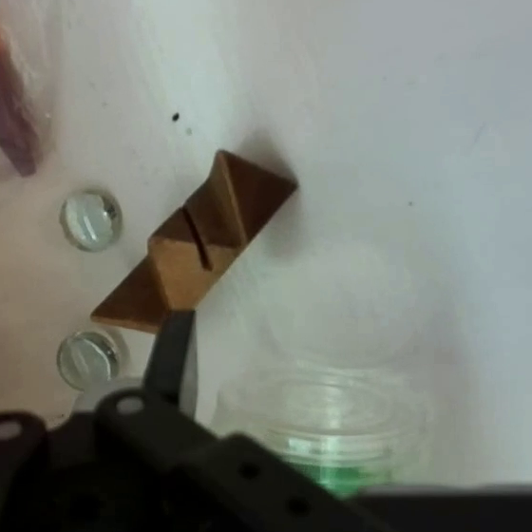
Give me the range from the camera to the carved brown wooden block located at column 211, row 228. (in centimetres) 18.2 cm
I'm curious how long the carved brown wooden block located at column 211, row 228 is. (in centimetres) 5.7 cm
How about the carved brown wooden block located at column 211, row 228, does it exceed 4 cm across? No
